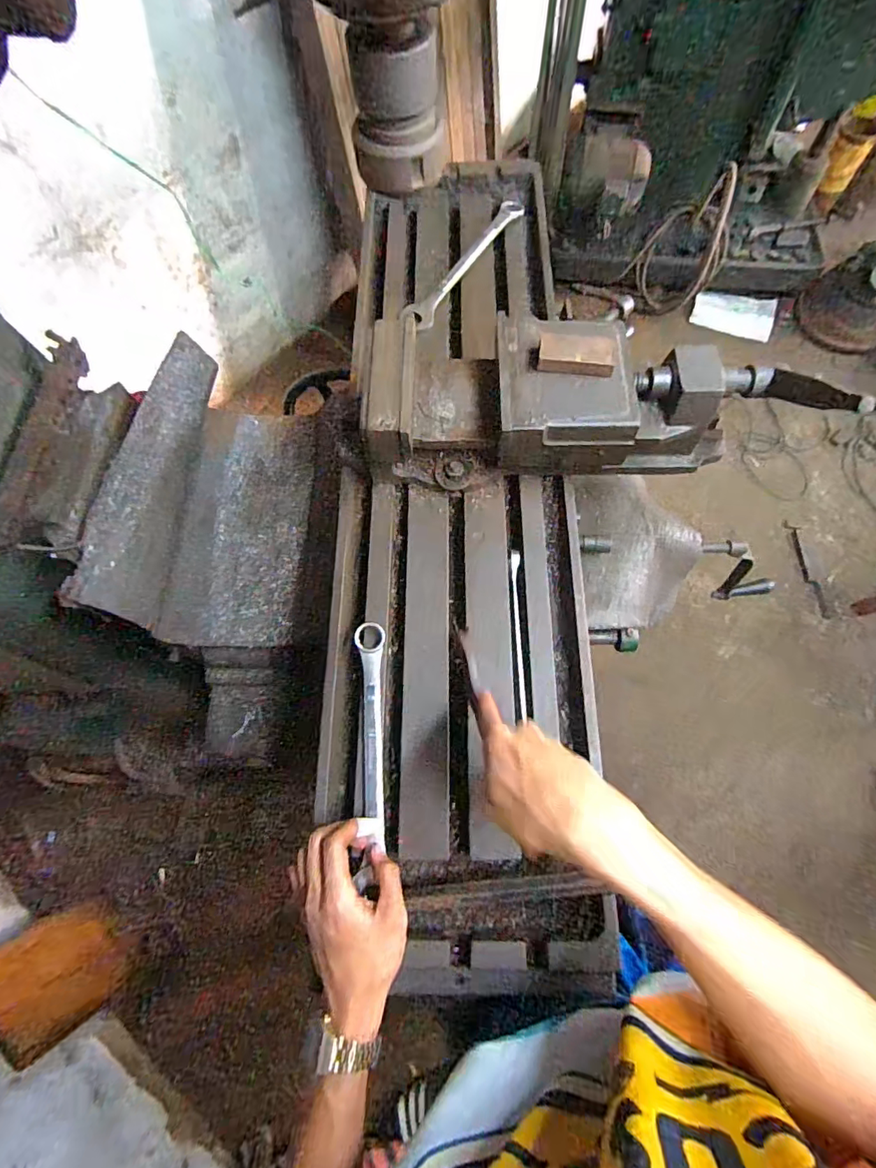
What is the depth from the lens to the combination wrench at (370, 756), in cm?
48.0
